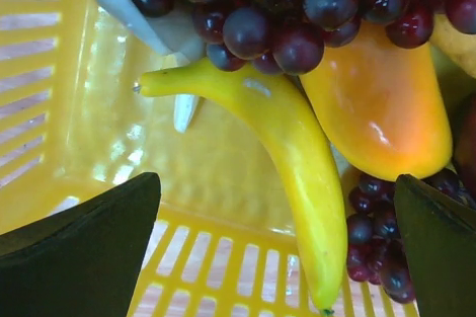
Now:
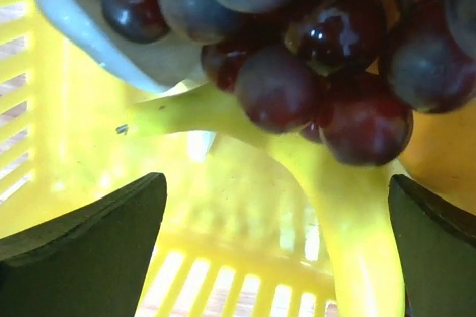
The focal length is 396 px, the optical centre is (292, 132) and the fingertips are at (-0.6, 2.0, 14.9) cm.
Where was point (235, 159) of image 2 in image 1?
[210, 135]
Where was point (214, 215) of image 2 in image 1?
[193, 190]
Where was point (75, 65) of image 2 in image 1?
[85, 62]
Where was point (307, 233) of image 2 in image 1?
[269, 198]
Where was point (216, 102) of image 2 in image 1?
[200, 70]
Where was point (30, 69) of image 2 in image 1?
[54, 63]
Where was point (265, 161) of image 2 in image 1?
[235, 133]
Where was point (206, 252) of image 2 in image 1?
[187, 220]
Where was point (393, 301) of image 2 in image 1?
[336, 225]
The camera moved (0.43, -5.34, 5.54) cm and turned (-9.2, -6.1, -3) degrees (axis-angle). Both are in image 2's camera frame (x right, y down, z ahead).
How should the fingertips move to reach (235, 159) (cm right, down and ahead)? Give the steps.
In image 1: (210, 135)
Lens distortion: small
Without the rotation = (210, 135) rotated by (9.2, 6.1, 3) degrees = (254, 68)
Shift in y = 68 - 159 = -91 px
Pixels from centre = 68 - 132 = -64 px
Depth = (focal length × move down - pixels from centre × move ahead) / shift = (396 × (-5.34) - (-64) × 5.54) / (-91) = (-2114.64 - (-354.56)) / (-91) = -1760.08 / (-91) = 19.3 cm
Right of the camera = (x - centre x) × depth / focal length = (235 - 292) × 19.3 / 396 = -2.8 cm
Down from the camera = (y - centre y) × depth / focal length = (159 - 132) × 19.3 / 396 = 1.3 cm
From the fingertips = (right, down, depth) - fingertips = (-2.8, 1.3, 19.3) - (-0.6, 2.0, 14.9) = (-2.2, -0.7, 4.4) cm
Would the fingertips close on that exact spot? no
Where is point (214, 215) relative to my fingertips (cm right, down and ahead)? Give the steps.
In image 1: (193, 190)
Lens distortion: small
Without the rotation = (193, 190) rotated by (9.2, 6.1, 3) degrees = (236, 121)
Shift in y = 121 - 215 = -94 px
Pixels from centre = 121 - 132 = -11 px
Depth = (focal length × move down - pixels from centre × move ahead) / shift = (396 × (-5.34) - (-11) × 5.54) / (-94) = (-2114.64 - (-60.94)) / (-94) = -2053.7 / (-94) = 21.8 cm
Right of the camera = (x - centre x) × depth / focal length = (214 - 292) × 21.8 / 396 = -4.3 cm
Down from the camera = (y - centre y) × depth / focal length = (215 - 132) × 21.8 / 396 = 4.6 cm
From the fingertips = (right, down, depth) - fingertips = (-4.3, 4.6, 21.8) - (-0.6, 2.0, 14.9) = (-3.7, 2.6, 6.9) cm
Would the fingertips close on that exact spot? no
